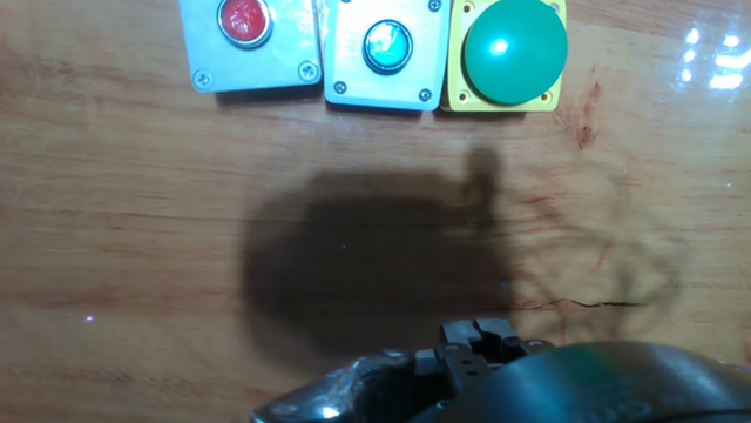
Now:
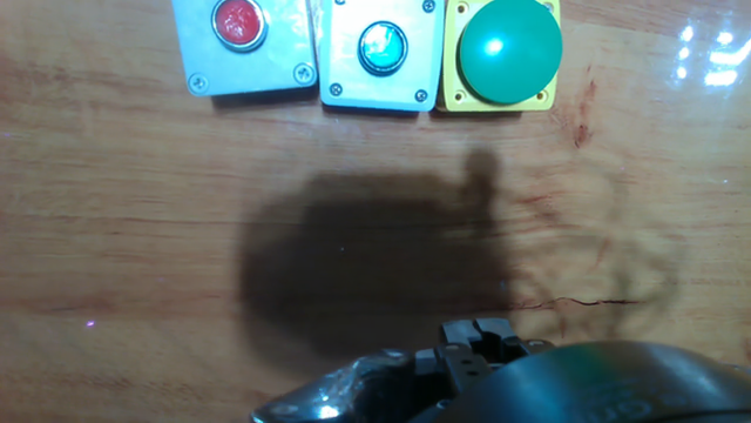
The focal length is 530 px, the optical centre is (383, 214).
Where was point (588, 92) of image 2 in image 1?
[592, 93]
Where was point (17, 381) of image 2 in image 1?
[17, 374]
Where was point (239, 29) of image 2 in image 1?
[245, 26]
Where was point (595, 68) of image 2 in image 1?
[600, 70]
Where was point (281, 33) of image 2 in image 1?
[286, 30]
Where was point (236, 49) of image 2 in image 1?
[241, 46]
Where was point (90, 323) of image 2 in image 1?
[90, 318]
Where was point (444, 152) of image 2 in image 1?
[447, 151]
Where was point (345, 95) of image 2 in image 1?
[349, 93]
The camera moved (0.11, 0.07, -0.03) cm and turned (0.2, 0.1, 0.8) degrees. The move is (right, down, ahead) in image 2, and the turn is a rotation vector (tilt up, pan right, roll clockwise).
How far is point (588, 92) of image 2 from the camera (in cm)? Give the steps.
In image 1: (592, 93)
Lens distortion: small
With the camera's turn undone = (592, 93) rotated by (-0.2, -0.1, -0.8) degrees = (589, 92)
Disparity in x = 589 − 588 = 1 px, too small to triangulate
Depth by eye ≈ 41.8 cm
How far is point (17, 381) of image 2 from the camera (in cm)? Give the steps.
In image 1: (17, 374)
Lens distortion: small
With the camera's turn undone = (17, 374) rotated by (-0.2, -0.1, -0.8) degrees = (18, 381)
Disparity in x = 18 − 17 = 1 px, too small to triangulate
Depth by eye ≈ 42.3 cm
